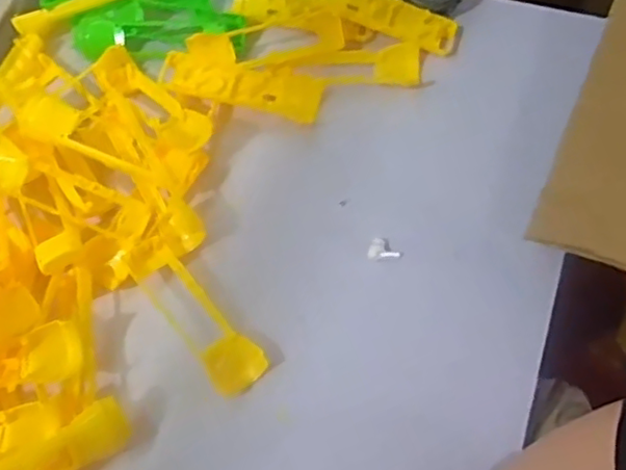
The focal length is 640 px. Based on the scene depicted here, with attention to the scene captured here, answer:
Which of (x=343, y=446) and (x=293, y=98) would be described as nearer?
(x=343, y=446)

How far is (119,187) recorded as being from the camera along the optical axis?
25.80 inches

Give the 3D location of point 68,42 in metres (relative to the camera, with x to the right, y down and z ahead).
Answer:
(-0.275, -0.217, 0.718)

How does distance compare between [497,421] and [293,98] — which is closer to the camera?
[497,421]

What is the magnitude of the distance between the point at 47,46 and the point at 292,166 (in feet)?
1.055

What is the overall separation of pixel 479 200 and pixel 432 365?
163 mm

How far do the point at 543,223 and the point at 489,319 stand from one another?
100mm

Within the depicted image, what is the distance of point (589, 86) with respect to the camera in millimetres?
602

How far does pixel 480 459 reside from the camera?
52.5cm

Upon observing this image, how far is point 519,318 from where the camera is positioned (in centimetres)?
56.1

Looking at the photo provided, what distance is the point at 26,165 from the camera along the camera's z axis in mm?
596

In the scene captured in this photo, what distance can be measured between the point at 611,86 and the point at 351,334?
33.1 cm

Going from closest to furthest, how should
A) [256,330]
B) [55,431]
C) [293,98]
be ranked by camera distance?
1. [55,431]
2. [256,330]
3. [293,98]

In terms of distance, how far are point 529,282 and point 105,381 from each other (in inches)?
15.40

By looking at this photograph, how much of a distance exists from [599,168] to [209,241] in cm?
36.2

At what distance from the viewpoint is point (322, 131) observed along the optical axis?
65.5 centimetres

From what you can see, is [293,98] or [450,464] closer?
[450,464]

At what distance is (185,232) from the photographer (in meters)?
0.602

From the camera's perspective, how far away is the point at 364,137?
649 millimetres

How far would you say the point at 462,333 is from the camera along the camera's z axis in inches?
22.24

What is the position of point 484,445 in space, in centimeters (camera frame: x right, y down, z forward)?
(14.1, 17.4, 52.8)

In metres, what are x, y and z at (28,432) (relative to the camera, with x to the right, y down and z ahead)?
(-0.230, 0.159, 0.516)

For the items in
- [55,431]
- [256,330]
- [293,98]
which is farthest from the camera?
[293,98]
